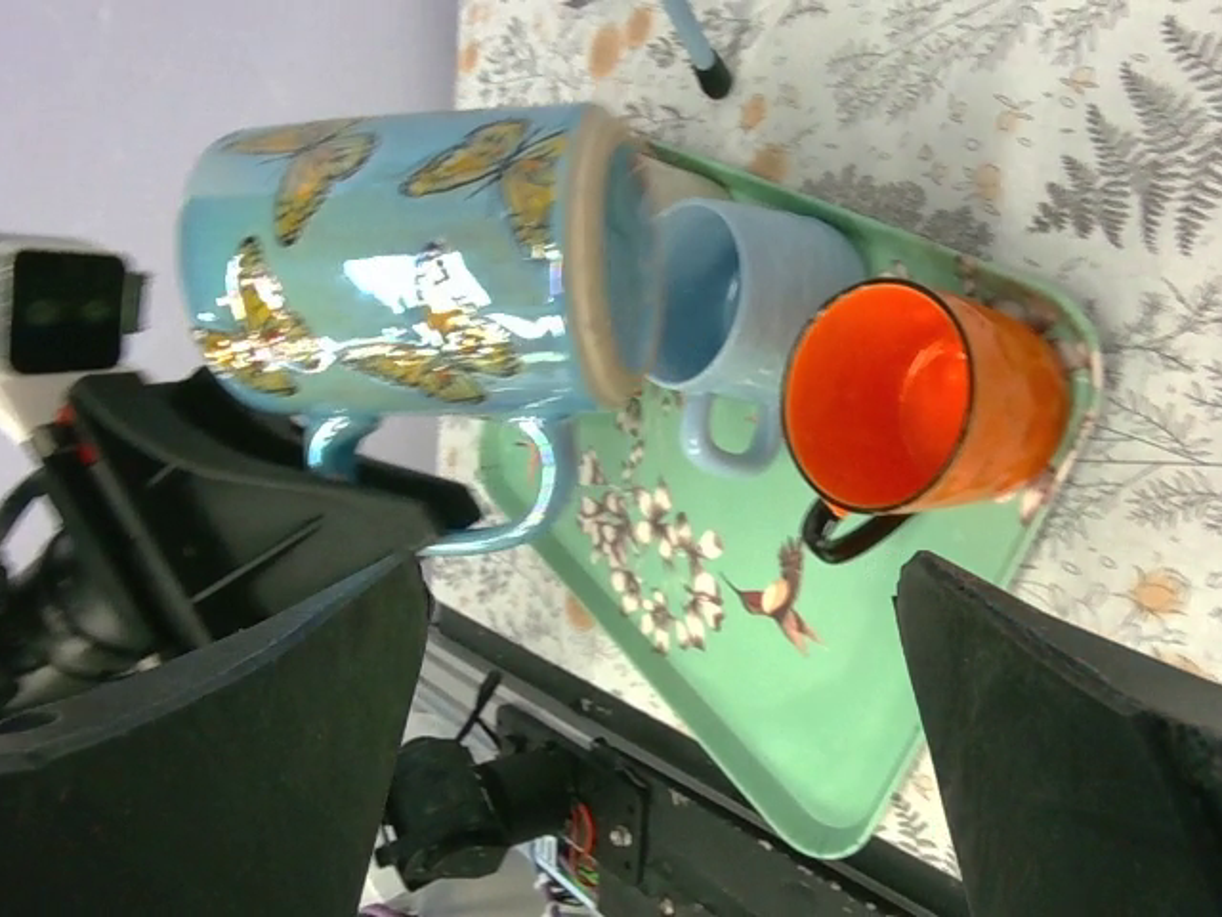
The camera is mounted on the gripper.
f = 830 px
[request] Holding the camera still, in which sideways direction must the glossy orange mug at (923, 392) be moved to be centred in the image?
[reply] left
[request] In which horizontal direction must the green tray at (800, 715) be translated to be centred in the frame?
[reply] left
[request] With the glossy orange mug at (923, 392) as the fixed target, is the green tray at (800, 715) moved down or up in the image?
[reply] up
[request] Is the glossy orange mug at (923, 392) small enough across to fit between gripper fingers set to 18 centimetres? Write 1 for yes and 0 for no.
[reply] 1
